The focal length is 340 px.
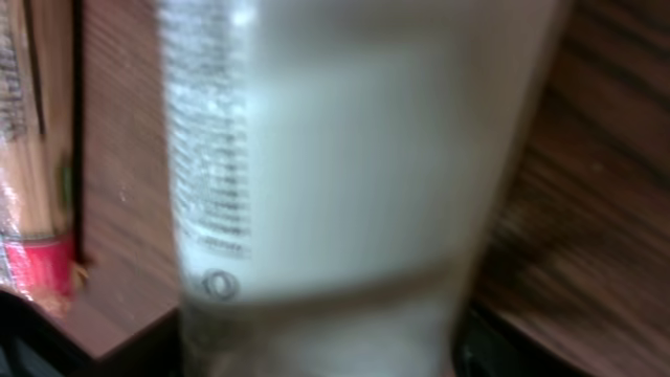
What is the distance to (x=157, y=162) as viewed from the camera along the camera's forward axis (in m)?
0.128

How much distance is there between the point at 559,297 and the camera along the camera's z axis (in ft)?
0.280

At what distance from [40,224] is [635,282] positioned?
214 mm

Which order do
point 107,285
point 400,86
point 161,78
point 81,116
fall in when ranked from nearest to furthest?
point 400,86 < point 161,78 < point 81,116 < point 107,285

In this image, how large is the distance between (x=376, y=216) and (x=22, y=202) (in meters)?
0.155

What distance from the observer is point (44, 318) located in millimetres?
275

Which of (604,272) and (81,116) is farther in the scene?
(81,116)

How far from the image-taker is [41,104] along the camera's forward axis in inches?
4.50

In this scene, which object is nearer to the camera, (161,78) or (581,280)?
(581,280)

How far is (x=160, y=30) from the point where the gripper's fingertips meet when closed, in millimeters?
97

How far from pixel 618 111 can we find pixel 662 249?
3.2cm

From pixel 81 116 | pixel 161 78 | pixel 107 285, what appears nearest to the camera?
pixel 161 78

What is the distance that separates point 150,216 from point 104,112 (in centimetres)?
4.6

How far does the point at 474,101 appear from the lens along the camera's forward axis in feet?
0.211

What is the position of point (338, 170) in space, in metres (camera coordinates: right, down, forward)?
(0.001, -0.003, 0.060)

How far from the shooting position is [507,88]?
2.59 inches

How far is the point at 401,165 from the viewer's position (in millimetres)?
64

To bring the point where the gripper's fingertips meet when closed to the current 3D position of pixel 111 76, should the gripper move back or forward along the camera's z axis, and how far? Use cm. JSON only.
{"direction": "forward", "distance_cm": 2.4}

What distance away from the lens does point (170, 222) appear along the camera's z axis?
142 mm

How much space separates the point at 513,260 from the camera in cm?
8.6

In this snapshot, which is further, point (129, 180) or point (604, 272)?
point (129, 180)

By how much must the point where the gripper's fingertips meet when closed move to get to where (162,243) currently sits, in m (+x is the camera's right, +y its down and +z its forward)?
(-0.076, -0.010, 0.057)

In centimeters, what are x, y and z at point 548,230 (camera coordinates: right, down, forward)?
(5.1, 1.0, 7.9)

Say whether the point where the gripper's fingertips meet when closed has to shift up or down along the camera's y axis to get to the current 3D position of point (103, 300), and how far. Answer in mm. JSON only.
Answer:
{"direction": "down", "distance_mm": 35}

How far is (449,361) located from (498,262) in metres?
0.028

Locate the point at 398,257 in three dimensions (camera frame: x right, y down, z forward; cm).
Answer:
(1.4, 1.4, 6.9)

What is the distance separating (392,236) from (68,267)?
0.628ft
